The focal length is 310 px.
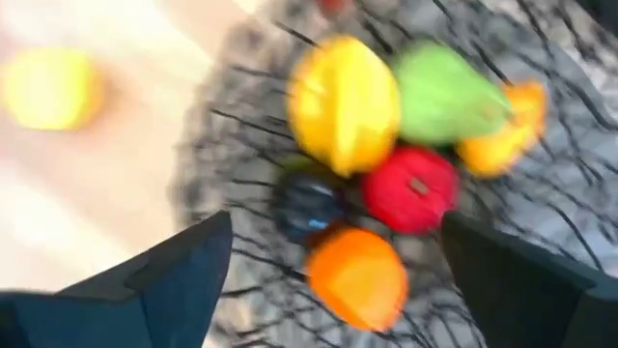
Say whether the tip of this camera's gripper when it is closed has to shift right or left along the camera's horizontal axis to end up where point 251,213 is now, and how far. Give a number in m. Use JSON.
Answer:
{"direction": "left", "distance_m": 0.062}

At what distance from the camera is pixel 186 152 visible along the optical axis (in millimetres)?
283

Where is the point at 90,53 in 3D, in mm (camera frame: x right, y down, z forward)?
(-195, -107, 276)

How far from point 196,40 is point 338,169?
0.18 metres

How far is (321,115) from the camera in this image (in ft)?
0.68

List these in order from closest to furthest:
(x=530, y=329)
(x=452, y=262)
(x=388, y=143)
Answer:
1. (x=530, y=329)
2. (x=452, y=262)
3. (x=388, y=143)

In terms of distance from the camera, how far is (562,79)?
272mm

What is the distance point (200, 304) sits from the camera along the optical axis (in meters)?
0.08

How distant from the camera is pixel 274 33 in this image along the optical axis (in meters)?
0.28

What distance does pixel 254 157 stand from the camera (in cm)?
28.3

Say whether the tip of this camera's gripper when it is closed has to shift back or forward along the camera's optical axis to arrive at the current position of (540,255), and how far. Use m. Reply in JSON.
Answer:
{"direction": "back", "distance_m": 0.037}

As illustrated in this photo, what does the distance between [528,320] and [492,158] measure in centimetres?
19.4

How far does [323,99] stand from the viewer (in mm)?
205

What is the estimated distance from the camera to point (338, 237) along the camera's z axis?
0.23 metres

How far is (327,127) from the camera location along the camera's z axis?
0.681 ft

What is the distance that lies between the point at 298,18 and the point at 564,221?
0.983 ft

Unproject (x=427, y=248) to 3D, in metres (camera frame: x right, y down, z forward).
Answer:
(0.110, 0.069, 0.287)

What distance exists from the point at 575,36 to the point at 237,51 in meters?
0.30

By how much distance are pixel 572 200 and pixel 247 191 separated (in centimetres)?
29.0

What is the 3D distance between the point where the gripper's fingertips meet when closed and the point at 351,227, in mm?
125

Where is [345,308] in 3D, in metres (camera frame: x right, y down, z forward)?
(0.025, 0.092, 0.212)

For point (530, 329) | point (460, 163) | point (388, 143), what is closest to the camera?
point (530, 329)

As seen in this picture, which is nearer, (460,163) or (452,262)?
(452,262)

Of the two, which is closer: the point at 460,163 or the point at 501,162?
the point at 501,162

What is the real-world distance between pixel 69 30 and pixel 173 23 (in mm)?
93

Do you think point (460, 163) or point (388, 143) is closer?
point (388, 143)

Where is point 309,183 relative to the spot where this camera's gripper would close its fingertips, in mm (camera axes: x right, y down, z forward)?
(-10, -12, 116)
